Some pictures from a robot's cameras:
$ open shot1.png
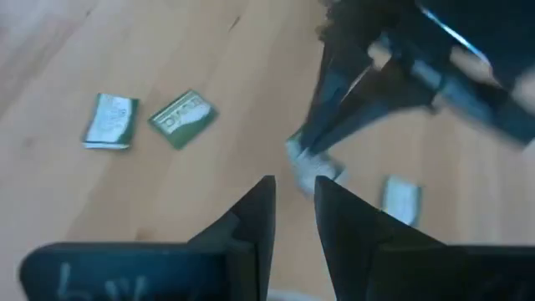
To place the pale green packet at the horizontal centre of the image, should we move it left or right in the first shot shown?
Right
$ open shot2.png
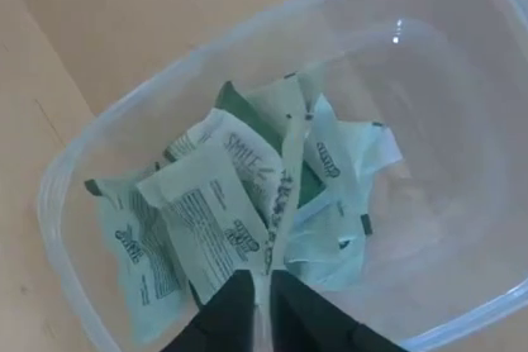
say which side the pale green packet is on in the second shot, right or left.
Left
